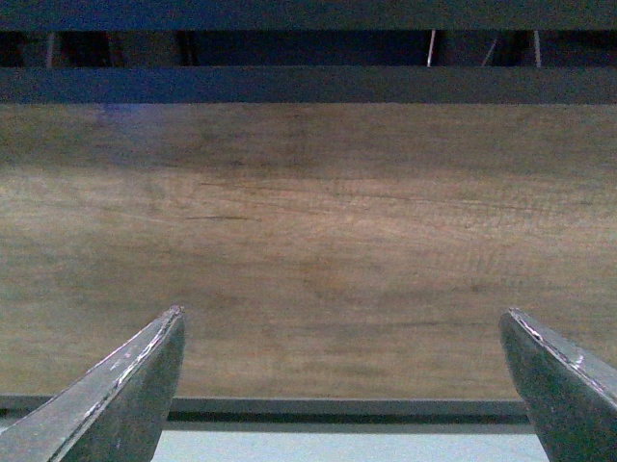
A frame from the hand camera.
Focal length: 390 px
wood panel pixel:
[308, 241]
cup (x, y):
Cup not found
